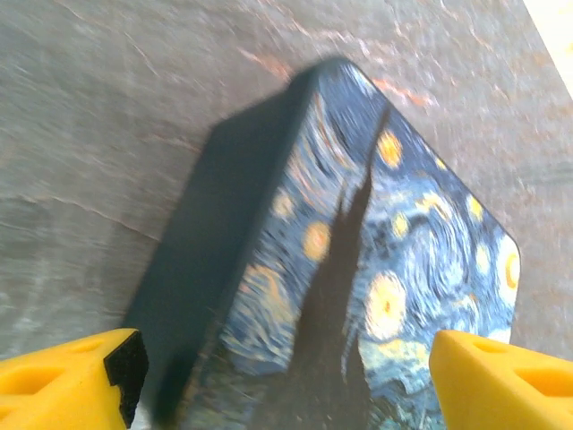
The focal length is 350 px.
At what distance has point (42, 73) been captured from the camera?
0.12m

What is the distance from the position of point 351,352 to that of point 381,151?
6.7 cm

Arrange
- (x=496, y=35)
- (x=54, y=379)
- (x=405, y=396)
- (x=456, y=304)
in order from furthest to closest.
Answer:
1. (x=496, y=35)
2. (x=456, y=304)
3. (x=405, y=396)
4. (x=54, y=379)

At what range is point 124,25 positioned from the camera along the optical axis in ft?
0.47

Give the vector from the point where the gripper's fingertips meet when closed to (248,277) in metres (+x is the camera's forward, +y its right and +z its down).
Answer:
(-0.006, -0.010, -0.020)

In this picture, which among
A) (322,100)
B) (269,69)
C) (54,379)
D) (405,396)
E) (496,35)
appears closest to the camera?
(54,379)

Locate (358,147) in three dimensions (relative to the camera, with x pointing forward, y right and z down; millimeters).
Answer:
(113, 25, -22)

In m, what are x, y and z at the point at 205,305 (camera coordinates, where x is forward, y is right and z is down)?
(0.090, -0.020, 0.023)

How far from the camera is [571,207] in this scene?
0.53 meters

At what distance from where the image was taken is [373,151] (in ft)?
0.39

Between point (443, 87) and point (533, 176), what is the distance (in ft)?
0.73

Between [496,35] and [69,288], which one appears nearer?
[69,288]

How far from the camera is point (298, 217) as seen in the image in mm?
97

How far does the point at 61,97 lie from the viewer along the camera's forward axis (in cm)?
12.8

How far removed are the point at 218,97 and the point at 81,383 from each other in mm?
134

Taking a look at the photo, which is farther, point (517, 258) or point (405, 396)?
point (517, 258)

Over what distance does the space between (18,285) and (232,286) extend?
0.275 ft

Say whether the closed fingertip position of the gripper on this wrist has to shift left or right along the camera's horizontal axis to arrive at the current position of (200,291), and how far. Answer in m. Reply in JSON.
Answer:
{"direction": "left", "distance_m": 0.024}

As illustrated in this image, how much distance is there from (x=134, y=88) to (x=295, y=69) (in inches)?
3.64

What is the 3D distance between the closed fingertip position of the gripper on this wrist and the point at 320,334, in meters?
0.01

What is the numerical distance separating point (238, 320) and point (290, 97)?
0.215 feet

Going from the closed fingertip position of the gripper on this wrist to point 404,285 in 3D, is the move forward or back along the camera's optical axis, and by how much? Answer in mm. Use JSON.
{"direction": "forward", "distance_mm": 33}

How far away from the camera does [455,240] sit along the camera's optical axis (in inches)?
5.95

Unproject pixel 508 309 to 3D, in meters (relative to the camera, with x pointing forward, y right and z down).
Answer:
(0.185, 0.120, 0.050)

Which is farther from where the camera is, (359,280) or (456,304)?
(456,304)

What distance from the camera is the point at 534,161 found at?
0.43m

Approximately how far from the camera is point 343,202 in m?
0.11
